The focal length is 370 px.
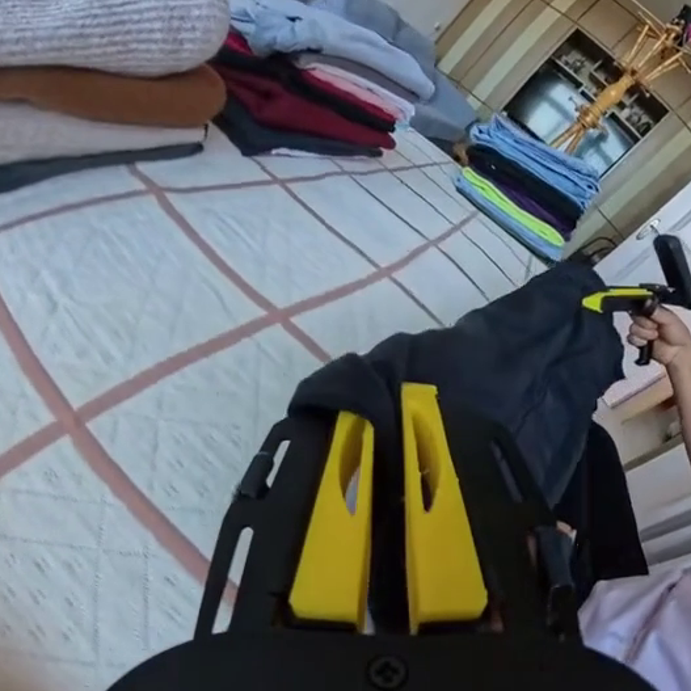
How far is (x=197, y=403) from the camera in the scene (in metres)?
0.275

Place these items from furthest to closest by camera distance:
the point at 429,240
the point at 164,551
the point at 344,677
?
1. the point at 429,240
2. the point at 164,551
3. the point at 344,677

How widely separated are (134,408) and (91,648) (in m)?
0.166

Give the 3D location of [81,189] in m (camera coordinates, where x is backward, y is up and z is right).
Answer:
(-0.345, 0.187, -0.303)

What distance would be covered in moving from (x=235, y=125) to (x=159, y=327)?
445 mm

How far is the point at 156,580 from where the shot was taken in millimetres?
180

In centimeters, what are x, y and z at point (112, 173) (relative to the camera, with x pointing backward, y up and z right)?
(-38.5, 22.0, -29.1)

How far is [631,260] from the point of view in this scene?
2.234 metres

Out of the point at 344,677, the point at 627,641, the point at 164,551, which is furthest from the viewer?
the point at 627,641

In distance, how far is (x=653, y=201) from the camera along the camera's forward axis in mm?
3042

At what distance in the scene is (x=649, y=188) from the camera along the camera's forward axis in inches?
119.70

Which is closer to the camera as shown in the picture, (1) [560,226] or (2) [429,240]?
(2) [429,240]

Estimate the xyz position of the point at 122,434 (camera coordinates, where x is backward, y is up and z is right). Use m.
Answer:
(-0.230, -0.059, -0.160)

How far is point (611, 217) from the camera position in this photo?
3403 millimetres

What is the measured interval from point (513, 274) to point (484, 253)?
0.349 feet

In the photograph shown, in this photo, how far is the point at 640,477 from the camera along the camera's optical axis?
1.551 metres

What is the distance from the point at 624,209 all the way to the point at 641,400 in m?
2.285

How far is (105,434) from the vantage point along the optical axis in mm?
224

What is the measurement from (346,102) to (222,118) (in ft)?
0.744

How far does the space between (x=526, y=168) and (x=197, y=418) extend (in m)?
1.168

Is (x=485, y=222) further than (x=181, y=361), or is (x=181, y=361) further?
(x=485, y=222)

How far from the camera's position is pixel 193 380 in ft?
0.936
